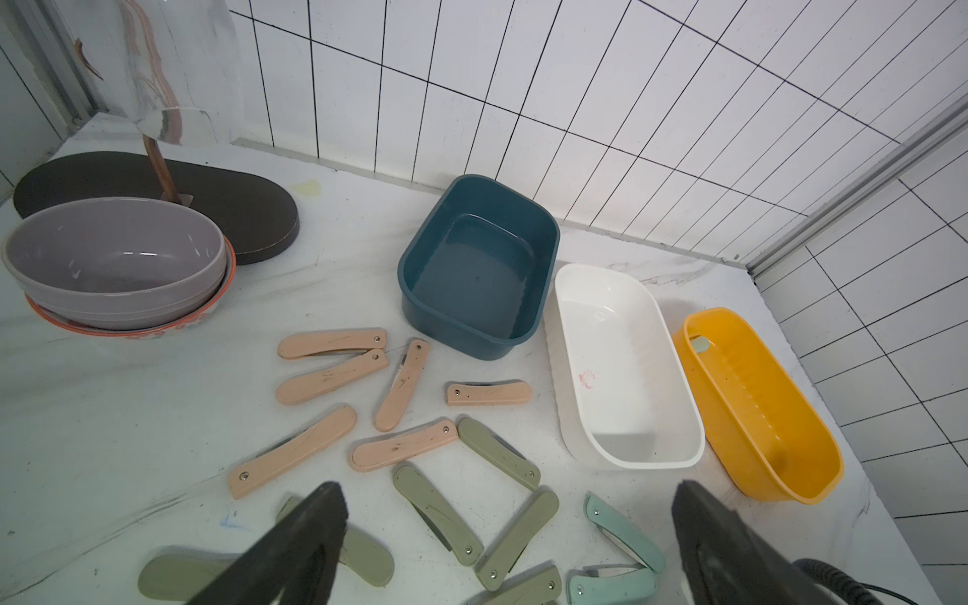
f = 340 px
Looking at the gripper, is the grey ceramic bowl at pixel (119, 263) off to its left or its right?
Left!
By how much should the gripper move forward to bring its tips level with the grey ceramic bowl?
Still 20.5 cm.
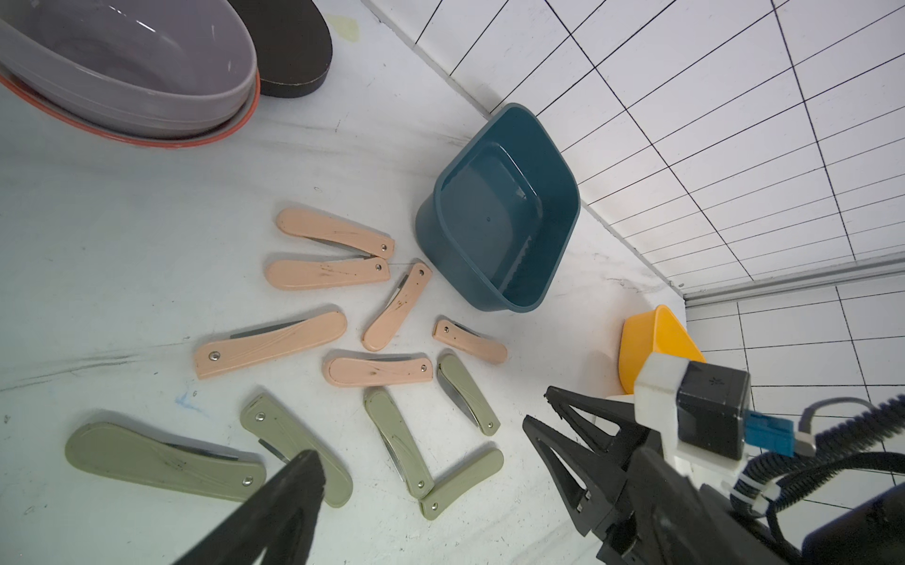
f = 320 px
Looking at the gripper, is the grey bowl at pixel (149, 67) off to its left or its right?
Left!
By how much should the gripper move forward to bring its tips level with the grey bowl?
Still 18.1 cm.
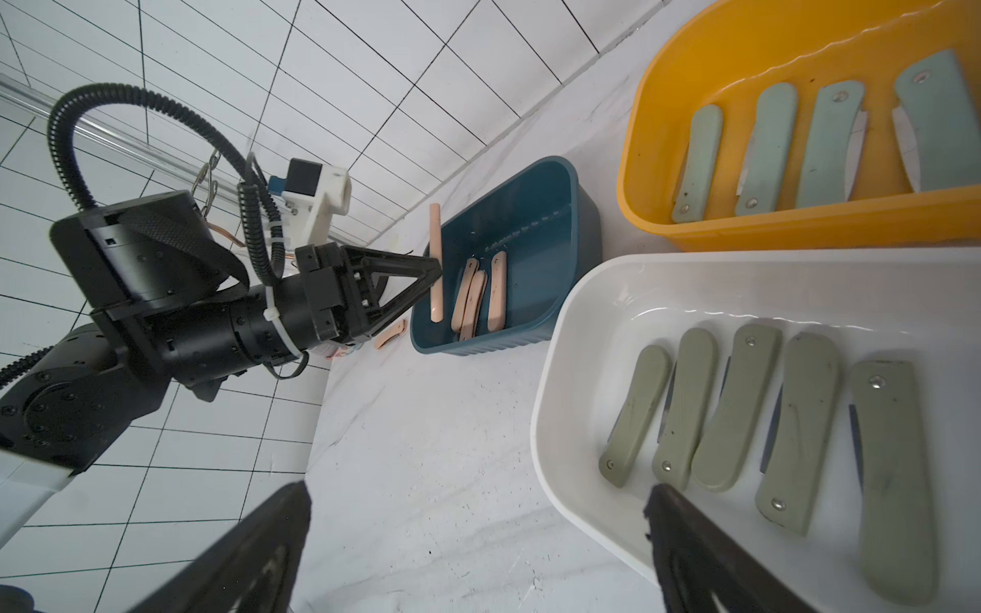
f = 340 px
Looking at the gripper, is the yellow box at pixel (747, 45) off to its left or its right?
Right!
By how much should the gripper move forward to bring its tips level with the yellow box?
Still 23.9 cm.
